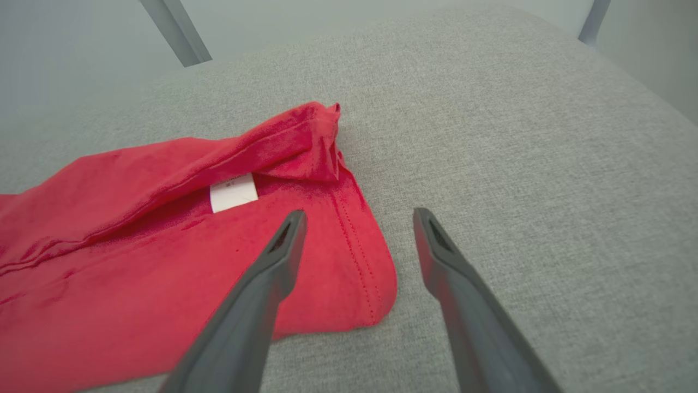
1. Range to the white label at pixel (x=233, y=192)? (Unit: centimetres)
16.5cm.
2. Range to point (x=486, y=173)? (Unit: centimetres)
16.3cm.
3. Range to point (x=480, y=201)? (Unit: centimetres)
15.3cm.
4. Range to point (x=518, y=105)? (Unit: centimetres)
19.6cm.
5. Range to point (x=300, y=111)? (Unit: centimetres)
13.4cm.
